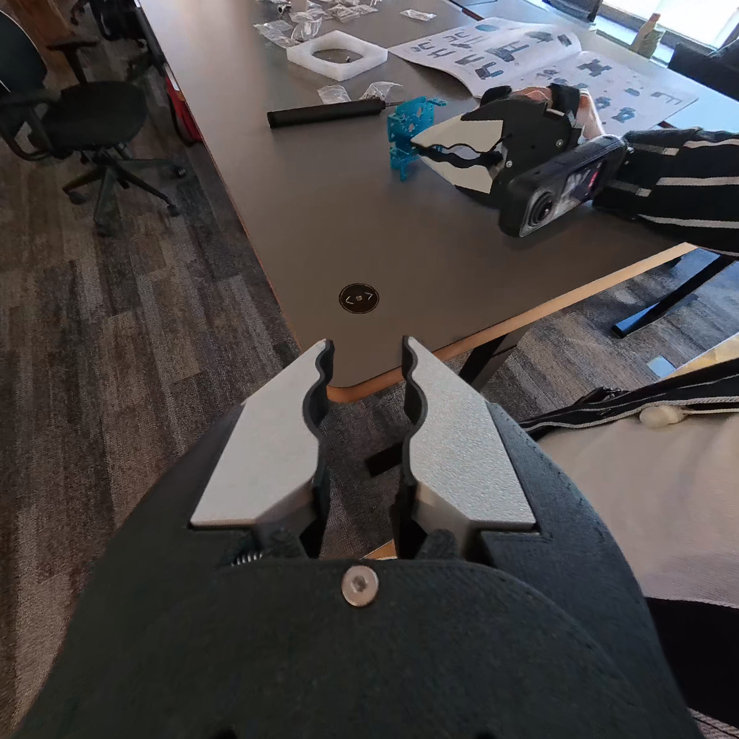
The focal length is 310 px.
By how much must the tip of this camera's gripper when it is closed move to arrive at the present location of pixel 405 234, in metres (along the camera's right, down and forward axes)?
(0.037, -0.124, 0.165)

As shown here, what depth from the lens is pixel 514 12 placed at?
0.639m

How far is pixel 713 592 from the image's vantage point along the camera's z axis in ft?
0.510

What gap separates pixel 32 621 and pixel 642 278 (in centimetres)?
302.6

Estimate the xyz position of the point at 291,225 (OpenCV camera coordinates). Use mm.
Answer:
(-80, -148, 319)

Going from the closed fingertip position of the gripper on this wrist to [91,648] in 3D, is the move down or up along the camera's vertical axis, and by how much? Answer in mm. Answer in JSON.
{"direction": "down", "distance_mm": 57}

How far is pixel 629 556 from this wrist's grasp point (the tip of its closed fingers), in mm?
207

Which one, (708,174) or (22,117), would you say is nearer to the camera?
(708,174)

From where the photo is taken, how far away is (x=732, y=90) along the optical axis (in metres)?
1.051

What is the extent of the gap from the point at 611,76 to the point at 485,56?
210mm

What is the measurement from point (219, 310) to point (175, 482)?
5.526 ft

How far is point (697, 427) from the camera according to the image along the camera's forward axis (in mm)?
207

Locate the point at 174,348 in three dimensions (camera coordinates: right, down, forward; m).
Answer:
(-0.918, -0.099, 1.457)

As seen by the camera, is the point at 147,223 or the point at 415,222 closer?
the point at 415,222

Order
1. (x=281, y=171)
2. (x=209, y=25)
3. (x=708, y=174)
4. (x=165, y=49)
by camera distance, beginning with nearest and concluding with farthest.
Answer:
(x=708, y=174) → (x=281, y=171) → (x=165, y=49) → (x=209, y=25)

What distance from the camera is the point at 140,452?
1232 millimetres

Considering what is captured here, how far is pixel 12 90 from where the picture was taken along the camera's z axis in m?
1.339

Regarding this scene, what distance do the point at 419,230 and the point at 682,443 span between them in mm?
274

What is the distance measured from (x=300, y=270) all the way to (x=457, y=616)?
0.288m

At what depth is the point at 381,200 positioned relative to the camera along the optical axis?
34.3 centimetres

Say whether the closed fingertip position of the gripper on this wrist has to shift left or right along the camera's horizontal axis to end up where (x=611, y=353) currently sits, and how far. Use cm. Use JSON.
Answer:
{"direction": "right", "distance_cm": 117.4}

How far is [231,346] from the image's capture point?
4.821ft

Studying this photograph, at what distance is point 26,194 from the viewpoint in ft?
6.388

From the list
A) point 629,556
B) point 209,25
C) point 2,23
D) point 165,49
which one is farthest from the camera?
point 2,23

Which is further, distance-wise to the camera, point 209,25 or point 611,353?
point 611,353

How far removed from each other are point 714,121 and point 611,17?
13.029 ft

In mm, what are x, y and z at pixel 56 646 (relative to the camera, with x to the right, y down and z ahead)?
(-964, 854, 955)
